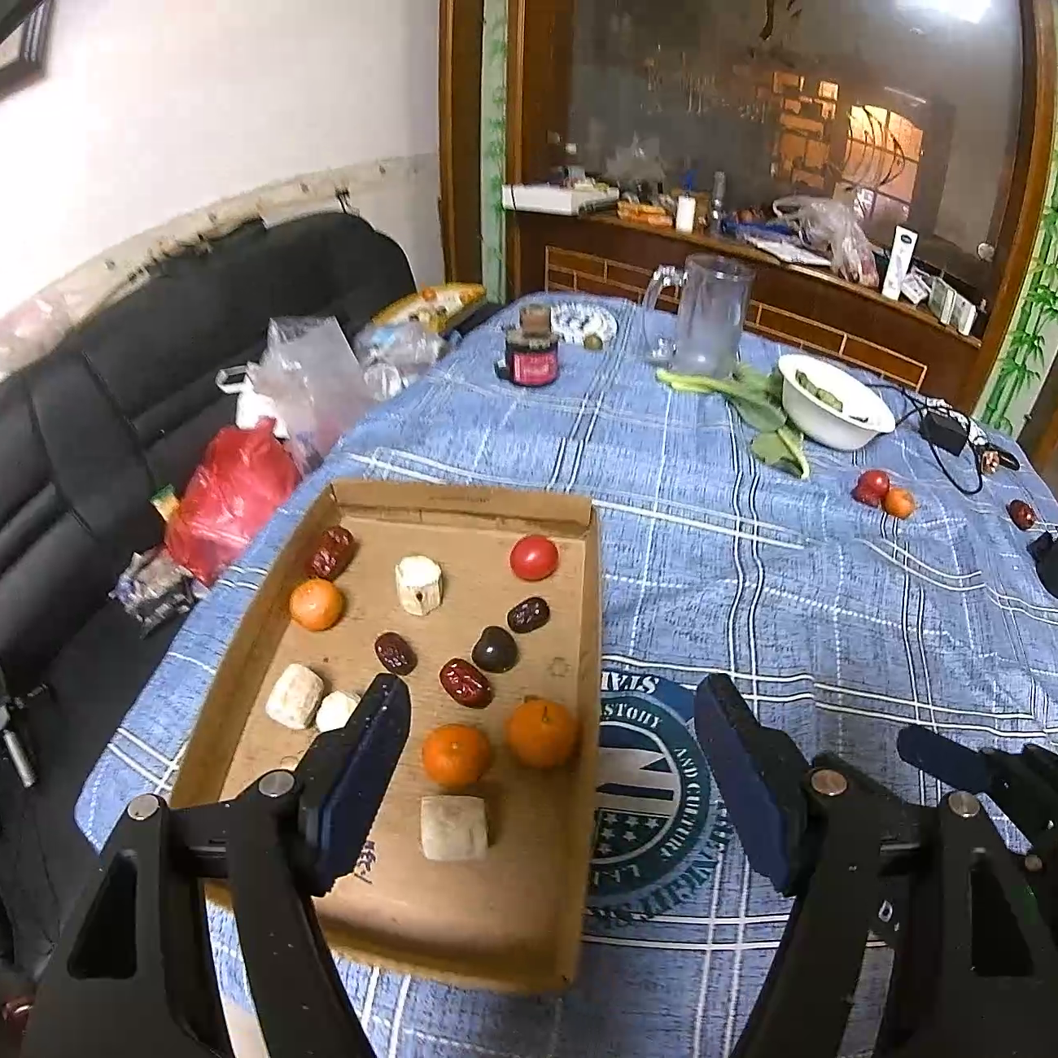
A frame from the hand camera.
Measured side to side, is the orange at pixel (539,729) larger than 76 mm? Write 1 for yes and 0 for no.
0

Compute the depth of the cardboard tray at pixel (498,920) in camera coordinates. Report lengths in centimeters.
About 18.8 cm from the camera.

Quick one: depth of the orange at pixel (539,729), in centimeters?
Approximately 23.6 cm.

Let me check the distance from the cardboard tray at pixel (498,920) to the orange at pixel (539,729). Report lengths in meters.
Approximately 0.100 m.

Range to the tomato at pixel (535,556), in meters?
Roughly 0.324 m from the viewpoint.

